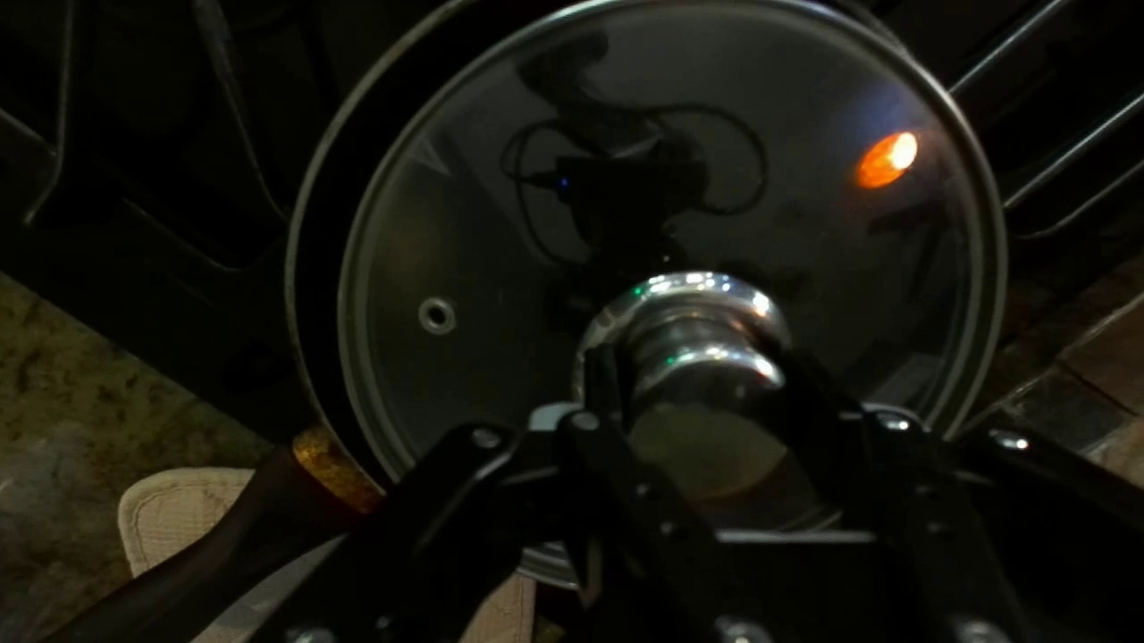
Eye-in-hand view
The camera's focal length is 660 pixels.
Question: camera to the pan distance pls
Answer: 7.0 in

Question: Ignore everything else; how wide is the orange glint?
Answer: 0.5 in

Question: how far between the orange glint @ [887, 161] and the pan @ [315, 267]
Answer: 6.2 in

